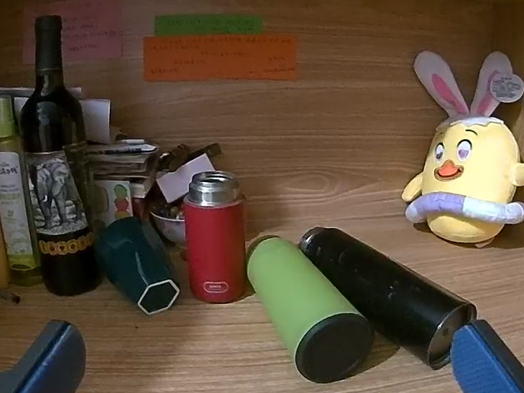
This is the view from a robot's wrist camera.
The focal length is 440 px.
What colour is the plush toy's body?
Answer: Yellow
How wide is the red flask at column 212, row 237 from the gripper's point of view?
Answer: That'd be about 59 millimetres.
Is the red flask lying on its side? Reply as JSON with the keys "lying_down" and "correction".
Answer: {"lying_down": false, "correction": "The red flask is standing upright."}
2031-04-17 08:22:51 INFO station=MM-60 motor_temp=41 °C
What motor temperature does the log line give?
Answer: 41 °C
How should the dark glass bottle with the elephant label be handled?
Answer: Grip gently and keep it upright
